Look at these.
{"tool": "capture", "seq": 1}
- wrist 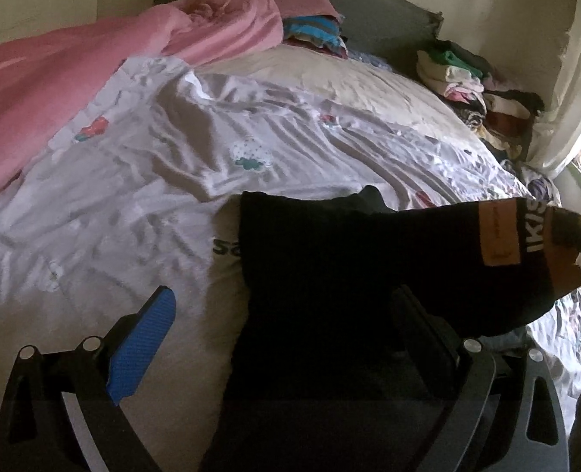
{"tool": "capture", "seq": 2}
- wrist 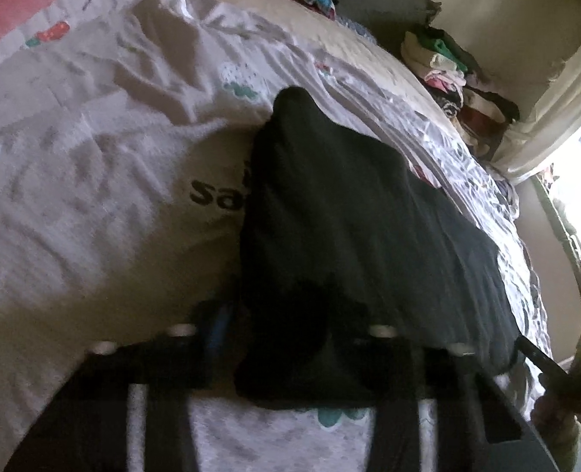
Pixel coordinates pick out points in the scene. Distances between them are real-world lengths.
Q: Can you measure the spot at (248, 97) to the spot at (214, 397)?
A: 23.8 centimeters
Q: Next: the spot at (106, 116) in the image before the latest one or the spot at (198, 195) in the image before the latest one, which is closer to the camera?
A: the spot at (198, 195) in the image before the latest one
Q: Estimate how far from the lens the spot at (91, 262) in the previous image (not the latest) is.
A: 19.2 centimeters
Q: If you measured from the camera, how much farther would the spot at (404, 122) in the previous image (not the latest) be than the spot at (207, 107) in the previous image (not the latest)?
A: 32.7 centimeters
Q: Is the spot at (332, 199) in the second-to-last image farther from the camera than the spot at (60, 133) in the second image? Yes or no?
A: yes
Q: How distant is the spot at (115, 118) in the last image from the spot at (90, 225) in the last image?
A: 8.4 centimeters
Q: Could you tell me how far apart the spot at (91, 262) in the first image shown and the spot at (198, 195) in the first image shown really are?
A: 13.3 centimeters
